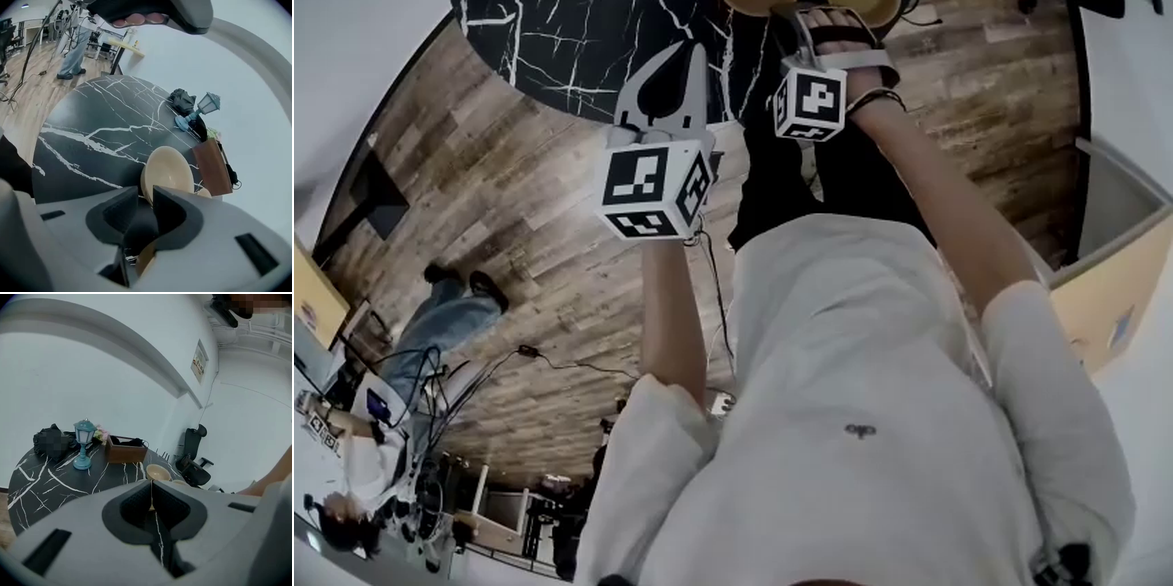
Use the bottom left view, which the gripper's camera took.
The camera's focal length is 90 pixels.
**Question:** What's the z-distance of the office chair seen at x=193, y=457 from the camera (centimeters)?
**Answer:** 135.7 cm.

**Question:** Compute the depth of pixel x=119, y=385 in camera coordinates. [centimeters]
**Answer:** 57.4 cm.

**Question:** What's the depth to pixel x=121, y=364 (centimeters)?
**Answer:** 50.2 cm.

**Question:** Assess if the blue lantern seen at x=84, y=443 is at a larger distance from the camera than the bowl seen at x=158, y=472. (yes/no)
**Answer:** No.

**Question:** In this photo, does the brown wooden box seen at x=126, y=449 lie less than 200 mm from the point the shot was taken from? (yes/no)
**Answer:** No.

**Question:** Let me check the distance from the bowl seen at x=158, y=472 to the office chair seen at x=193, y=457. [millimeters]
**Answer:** 1221 mm.

